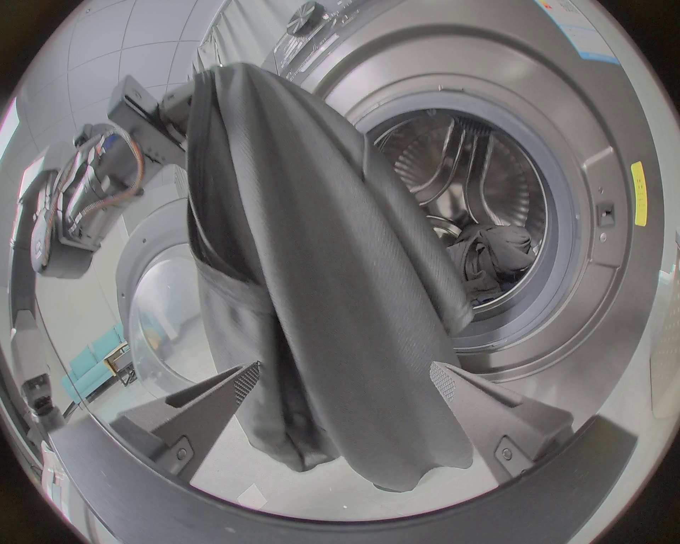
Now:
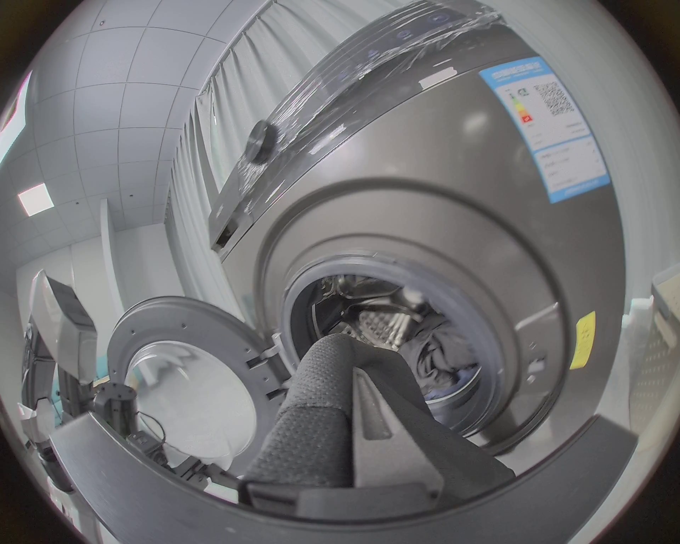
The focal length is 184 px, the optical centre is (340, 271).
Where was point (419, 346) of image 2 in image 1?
[465, 245]
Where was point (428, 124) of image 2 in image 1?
out of view
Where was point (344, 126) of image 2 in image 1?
out of view
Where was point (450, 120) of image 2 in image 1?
out of view
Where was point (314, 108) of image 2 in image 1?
out of view
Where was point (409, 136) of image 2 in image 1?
out of view
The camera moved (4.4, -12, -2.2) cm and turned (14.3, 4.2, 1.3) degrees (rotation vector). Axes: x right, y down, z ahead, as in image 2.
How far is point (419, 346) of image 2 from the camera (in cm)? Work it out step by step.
Same point in image 1: (465, 245)
Lens distortion: too large to triangulate
Depth by eye ≈ 30.5 cm
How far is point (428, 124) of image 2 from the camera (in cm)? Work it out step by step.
Same point in image 1: out of view, so can't triangulate
Depth by eye ≈ 10.8 cm
